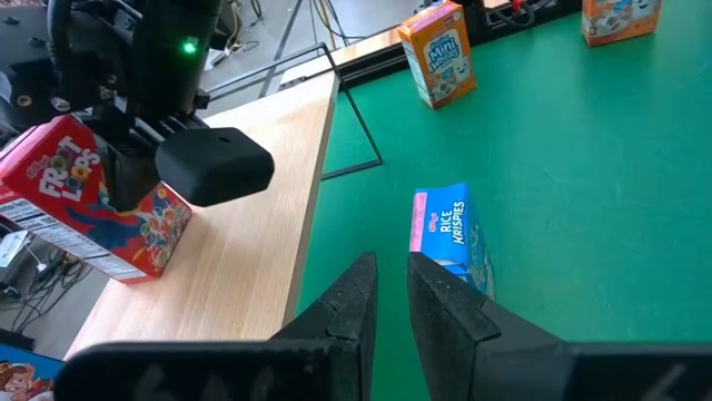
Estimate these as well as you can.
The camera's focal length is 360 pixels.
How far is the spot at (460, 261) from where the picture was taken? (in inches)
approximately 8.6 inches
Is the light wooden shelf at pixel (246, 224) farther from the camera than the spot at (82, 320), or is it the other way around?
the spot at (82, 320)
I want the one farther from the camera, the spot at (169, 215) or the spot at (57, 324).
the spot at (57, 324)
